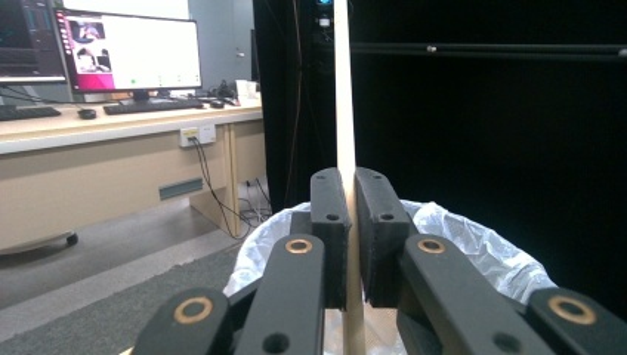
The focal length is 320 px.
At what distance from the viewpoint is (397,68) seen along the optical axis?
122.2cm

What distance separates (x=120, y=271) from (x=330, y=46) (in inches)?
55.69

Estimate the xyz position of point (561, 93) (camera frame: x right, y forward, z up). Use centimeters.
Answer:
(67.7, 86.3, 22.5)

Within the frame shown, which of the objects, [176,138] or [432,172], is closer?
[432,172]

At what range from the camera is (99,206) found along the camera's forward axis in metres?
1.308

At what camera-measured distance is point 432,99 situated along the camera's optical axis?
1.146m

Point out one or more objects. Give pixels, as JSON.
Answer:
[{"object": "stick", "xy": [343, 89]}, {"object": "bin liner", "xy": [460, 238]}]

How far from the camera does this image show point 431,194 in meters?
1.241

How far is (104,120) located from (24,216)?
1.459ft

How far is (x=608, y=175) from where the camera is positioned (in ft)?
2.736

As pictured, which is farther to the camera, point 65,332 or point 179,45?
point 179,45

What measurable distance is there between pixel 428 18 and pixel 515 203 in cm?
67.9

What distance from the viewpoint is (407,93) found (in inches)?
47.90

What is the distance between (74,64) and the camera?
54.67 inches

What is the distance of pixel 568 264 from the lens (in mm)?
945

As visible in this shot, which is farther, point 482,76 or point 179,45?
point 179,45

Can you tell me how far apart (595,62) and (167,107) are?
159.5cm

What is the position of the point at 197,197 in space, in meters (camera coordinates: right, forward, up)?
(-0.737, 2.046, -0.133)
